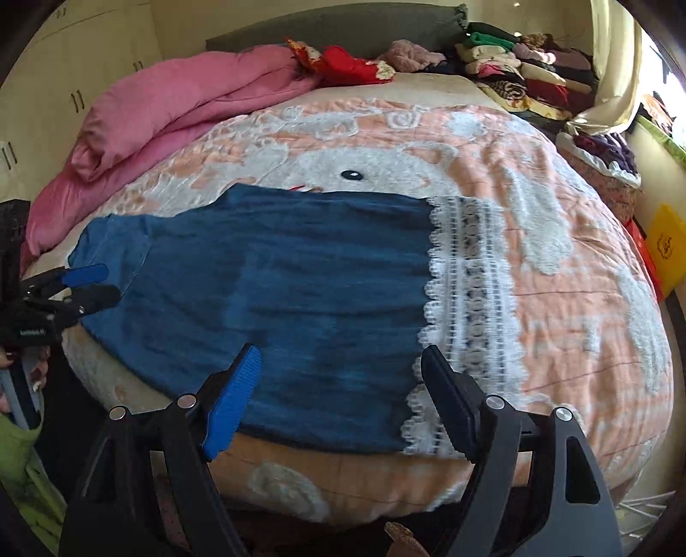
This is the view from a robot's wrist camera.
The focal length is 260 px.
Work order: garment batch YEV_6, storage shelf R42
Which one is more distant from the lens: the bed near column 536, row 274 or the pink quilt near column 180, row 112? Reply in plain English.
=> The pink quilt, it's more distant.
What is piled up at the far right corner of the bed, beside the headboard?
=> Stacks of folded clothes
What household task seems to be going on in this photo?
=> Folding clothes
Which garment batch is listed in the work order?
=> The work order lists garment batch YEV_6.
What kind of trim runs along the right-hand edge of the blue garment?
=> It has a white lace trim with scalloped edges and an openwork pattern.
